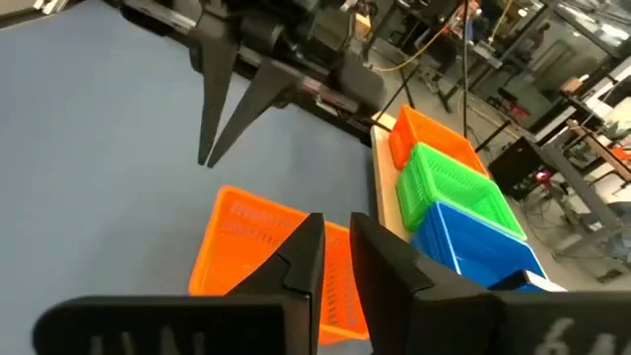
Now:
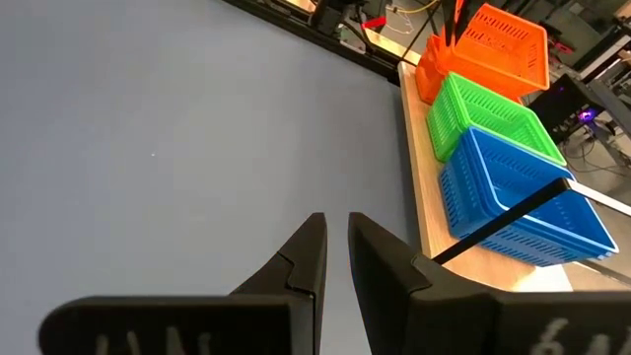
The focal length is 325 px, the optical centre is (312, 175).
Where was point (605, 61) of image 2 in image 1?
[556, 127]
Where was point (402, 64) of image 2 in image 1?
[375, 128]
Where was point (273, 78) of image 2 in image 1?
[248, 136]
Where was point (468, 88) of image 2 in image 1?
[435, 159]
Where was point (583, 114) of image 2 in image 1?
[539, 175]
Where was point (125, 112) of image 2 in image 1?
[88, 168]
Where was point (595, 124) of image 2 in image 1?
[551, 184]
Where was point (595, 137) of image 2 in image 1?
[551, 196]
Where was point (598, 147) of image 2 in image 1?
[554, 205]
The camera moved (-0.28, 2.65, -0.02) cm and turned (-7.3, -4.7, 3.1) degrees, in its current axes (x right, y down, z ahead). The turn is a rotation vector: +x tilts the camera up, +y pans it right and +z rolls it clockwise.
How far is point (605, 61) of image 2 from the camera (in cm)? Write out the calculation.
Match in image 1: (556, 127)
Lens distortion: small
With the camera's turn undone = (556, 127) rotated by (7.3, 4.7, -3.1) degrees = (605, 63)
Shift in y = 63 - 61 = 2 px, too small to triangulate
Depth: about 309.9 cm
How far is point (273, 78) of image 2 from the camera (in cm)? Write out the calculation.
Match in image 1: (248, 136)
Lens distortion: small
With the camera's turn undone = (248, 136) rotated by (7.3, 4.7, -3.1) degrees = (271, 97)
Shift in y = 97 - 78 = 19 px
Pixels from centre = 97 - 175 = -78 px
Depth = (focal length * move down - pixels from centre * move ahead) / shift = (325 * 2.65 - (-78) * (-0.02)) / 19 = (861.25 - 1.56) / 19 = 859.69 / 19 = 45.2 cm
